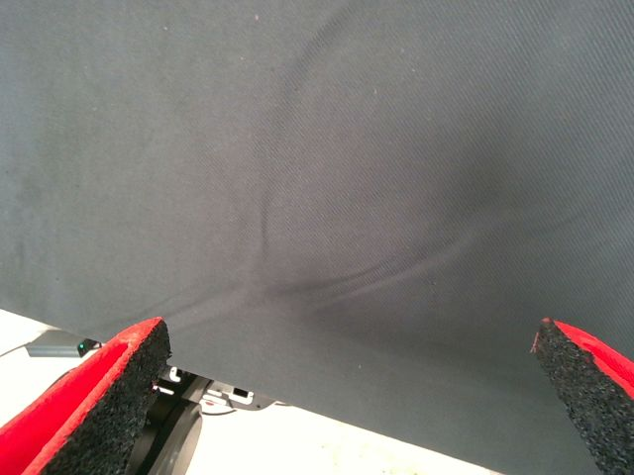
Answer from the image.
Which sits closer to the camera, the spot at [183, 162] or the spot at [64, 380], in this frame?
spot at [64, 380]

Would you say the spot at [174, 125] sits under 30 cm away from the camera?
yes

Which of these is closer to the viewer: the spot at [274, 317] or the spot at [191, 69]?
spot at [191, 69]

